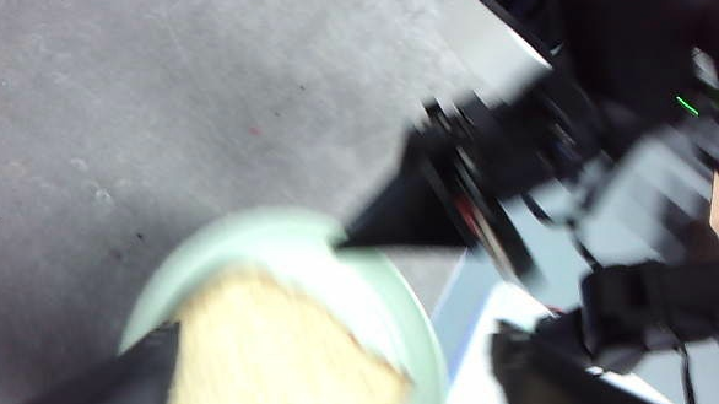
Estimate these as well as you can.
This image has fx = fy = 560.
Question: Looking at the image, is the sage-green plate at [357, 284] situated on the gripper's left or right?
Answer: right

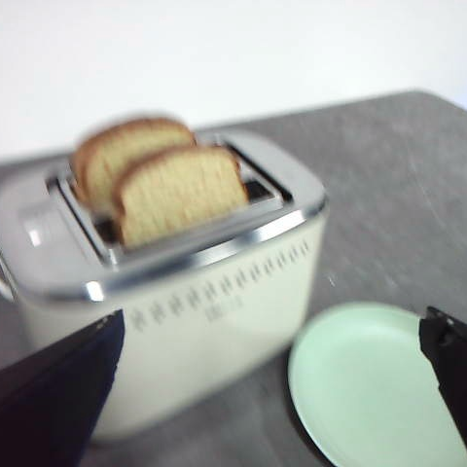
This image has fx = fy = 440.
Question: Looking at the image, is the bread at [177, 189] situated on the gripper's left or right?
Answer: left

